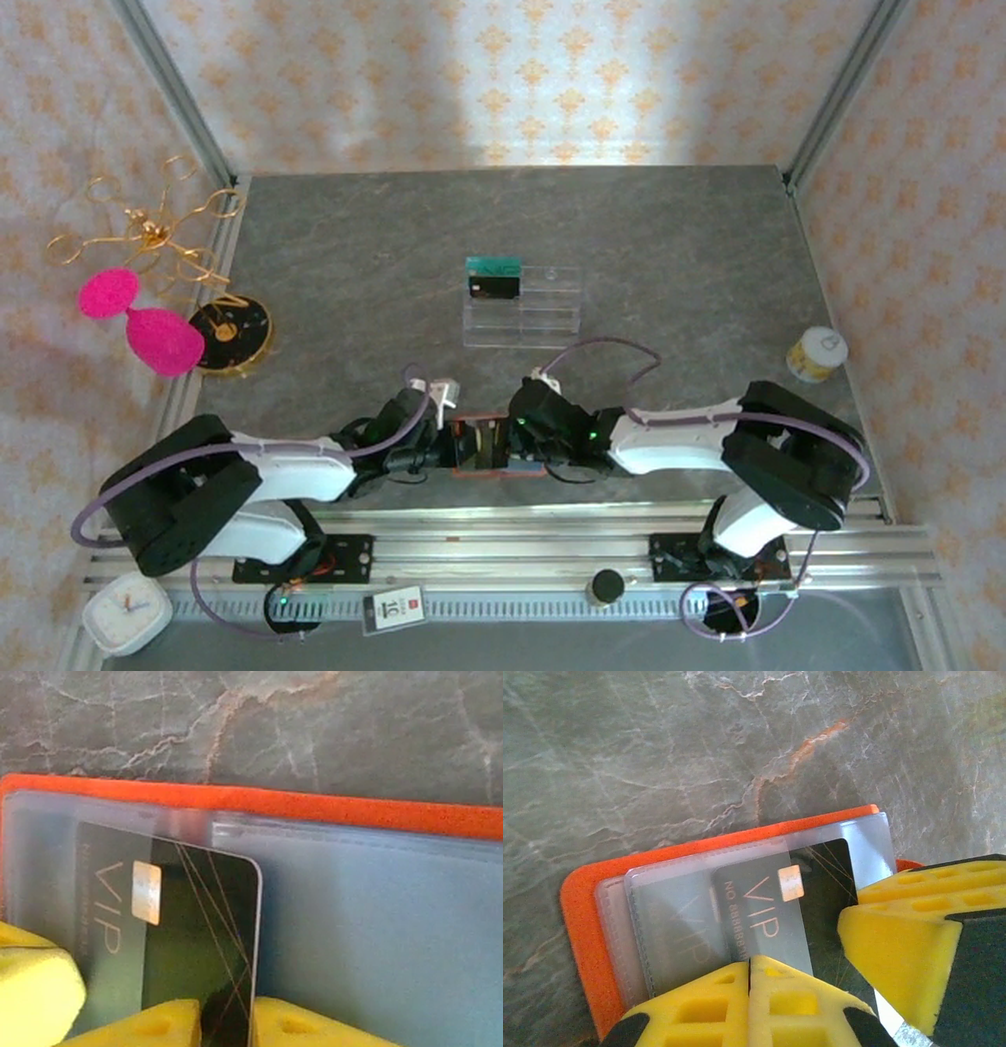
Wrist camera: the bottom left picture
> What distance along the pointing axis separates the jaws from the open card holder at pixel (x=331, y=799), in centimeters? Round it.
2 centimeters
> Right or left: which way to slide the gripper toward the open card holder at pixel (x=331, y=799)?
Right
